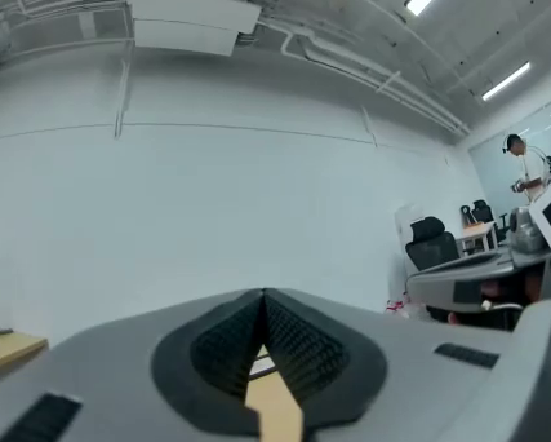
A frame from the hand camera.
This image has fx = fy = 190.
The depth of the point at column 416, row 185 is 7 feet.
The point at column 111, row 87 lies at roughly 3 feet from the camera.
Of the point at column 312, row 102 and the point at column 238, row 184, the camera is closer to the point at column 238, row 184.
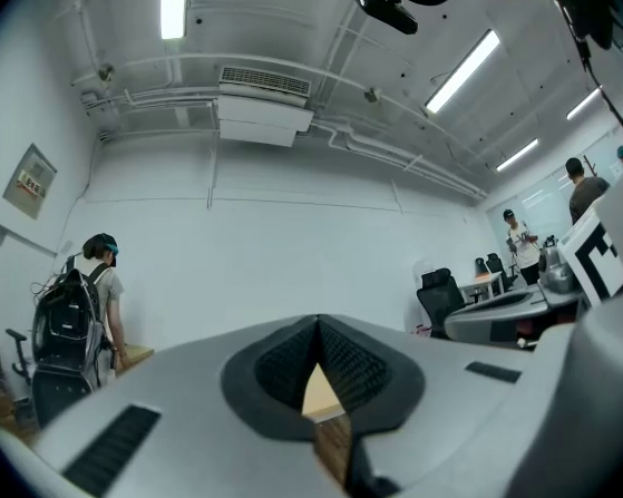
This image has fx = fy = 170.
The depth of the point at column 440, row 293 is 5 feet.
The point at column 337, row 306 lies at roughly 5 feet from the camera.
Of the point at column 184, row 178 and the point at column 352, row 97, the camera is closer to the point at column 184, row 178.
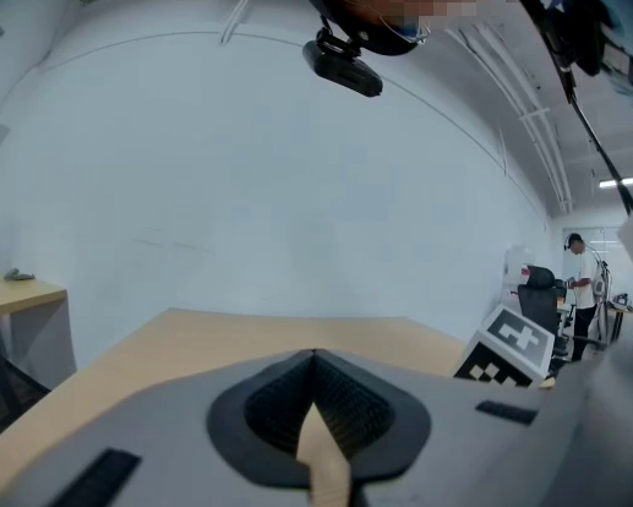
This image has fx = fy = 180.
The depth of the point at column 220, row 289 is 2 feet.
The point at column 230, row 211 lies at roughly 2 feet from the camera.
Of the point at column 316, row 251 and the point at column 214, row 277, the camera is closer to the point at column 214, row 277.
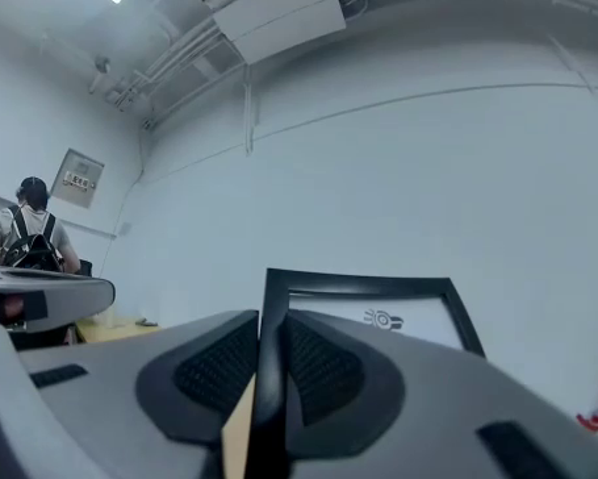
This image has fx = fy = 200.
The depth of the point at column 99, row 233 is 4 feet.
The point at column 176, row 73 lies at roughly 4 feet from the camera.
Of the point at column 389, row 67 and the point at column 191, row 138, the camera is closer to the point at column 389, row 67.
